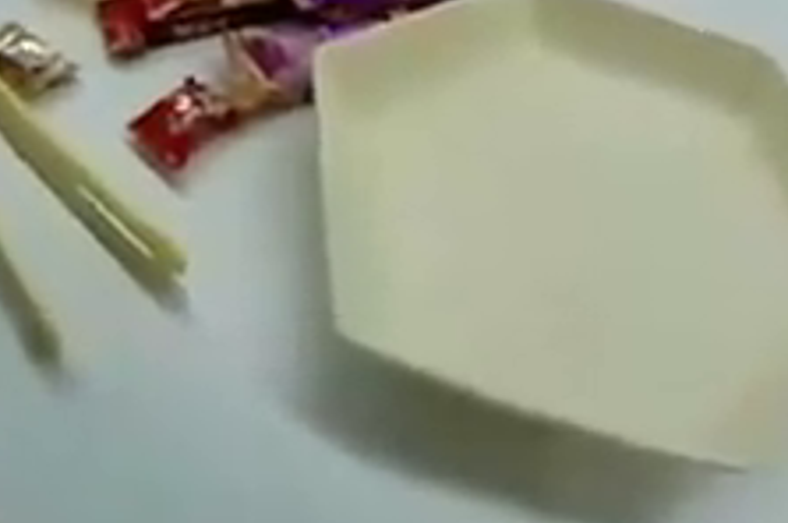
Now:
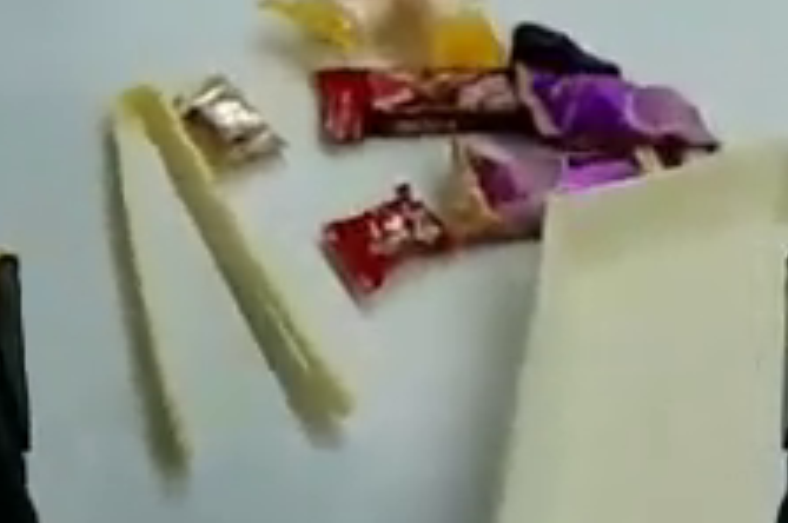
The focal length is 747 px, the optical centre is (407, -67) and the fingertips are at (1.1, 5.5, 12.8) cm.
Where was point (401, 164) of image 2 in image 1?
[183, 62]
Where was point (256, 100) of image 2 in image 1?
[46, 35]
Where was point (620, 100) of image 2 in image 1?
out of view
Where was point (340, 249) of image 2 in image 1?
[145, 139]
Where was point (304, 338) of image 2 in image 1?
[133, 221]
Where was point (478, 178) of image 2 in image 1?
[252, 56]
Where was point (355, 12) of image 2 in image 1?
out of view
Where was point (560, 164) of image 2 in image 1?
[322, 32]
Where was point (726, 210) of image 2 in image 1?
[483, 42]
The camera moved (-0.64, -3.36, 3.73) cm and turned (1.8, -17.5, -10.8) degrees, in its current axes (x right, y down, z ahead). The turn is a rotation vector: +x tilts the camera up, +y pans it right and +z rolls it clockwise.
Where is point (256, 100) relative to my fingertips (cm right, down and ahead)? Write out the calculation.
In image 1: (46, 35)
Lens distortion: noticeable, but triangulation still works here
Without the rotation = (46, 35) rotated by (-1.8, 17.5, 10.8) degrees = (283, 5)
Disparity in y = 5 − 100 = -95 px
Pixels from centre = 5 − (-67) = 72 px
Depth = (focal length × move down − pixels from centre × move ahead) / disparity = (747 × (-3.36) − 72 × 3.73) / (-95) = (-2509.92 − 268.56) / (-95) = -2778.48 / (-95) = 29.2 cm
Right of the camera ≈ -6.1 cm
Down from the camera ≈ 6.8 cm
Offset = (right, down, depth) − fingertips = (-6.1, 6.8, 29.2) − (1.1, 5.5, 12.8) = (-7.2, 1.3, 16.4) cm
Would the fingertips close on that exact spot? no
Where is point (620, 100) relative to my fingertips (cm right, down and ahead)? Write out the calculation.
In image 1: out of view, so can't triangulate
Estimated depth ≈ 28.5 cm
Right of the camera ≈ 8.5 cm
Down from the camera ≈ 6.7 cm
Offset = (right, down, depth) − fingertips = (8.5, 6.7, 28.5) − (1.1, 5.5, 12.8) = (7.4, 1.2, 15.7) cm
Would the fingertips close on that exact spot? no
